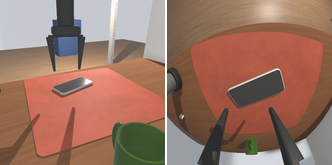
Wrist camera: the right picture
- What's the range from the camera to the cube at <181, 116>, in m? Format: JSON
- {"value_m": 0.250}
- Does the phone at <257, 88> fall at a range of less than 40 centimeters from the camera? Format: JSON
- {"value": true}
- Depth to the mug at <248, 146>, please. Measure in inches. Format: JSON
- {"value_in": 11.8}
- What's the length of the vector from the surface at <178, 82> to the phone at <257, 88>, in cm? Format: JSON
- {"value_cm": 25.2}
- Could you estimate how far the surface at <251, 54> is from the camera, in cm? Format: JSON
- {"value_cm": 15.4}
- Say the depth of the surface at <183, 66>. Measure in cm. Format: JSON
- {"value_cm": 15.6}
